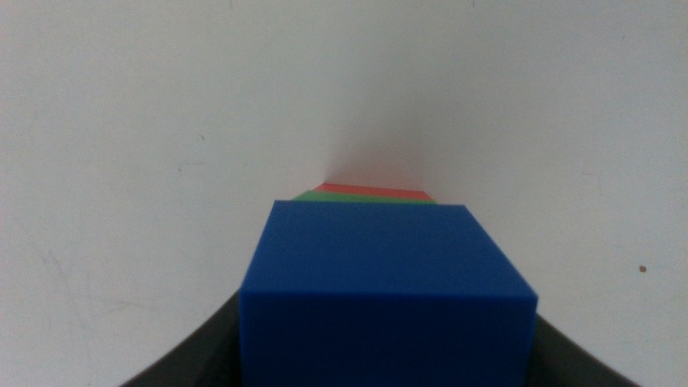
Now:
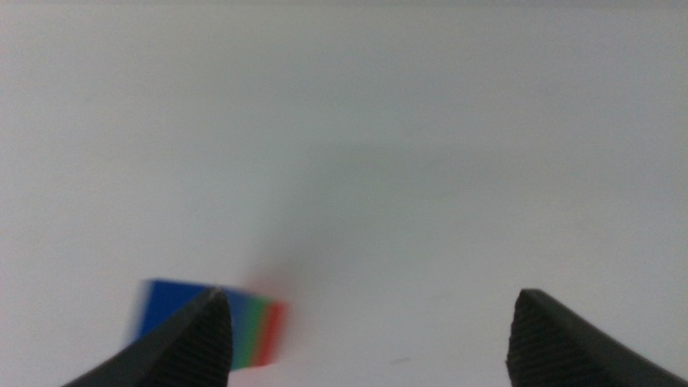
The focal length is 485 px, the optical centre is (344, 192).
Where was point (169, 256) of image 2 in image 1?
[212, 111]
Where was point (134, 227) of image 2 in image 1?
[126, 57]
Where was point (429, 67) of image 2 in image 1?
out of view
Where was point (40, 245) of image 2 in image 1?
out of view
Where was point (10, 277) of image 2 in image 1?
out of view
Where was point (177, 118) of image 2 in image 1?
out of view
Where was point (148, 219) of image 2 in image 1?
[150, 39]
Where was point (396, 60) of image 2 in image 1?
out of view
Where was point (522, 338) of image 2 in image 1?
on the gripper
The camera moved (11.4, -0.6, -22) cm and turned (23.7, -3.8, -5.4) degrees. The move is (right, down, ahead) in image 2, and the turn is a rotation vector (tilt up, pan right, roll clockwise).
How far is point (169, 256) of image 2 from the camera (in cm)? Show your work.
Same point in image 1: (212, 111)
Lens distortion: small
Corrected for the turn = (212, 111) rotated by (-23.7, 3.8, 5.4) degrees = (244, 304)
Parallax in x = 244 − 169 = 75 px
Pixels from centre = 244 − 344 = -100 px
Depth = (focal length × move right − pixels from centre × move ahead) ÷ parallax = (485 × 11.4 − (-100) × (-22)) ÷ 75 = (5529 − 2200) ÷ 75 = 3329 ÷ 75 = 44.4 cm
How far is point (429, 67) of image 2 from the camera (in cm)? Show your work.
Same point in image 1: out of view, so can't triangulate
Depth ≈ 50.1 cm
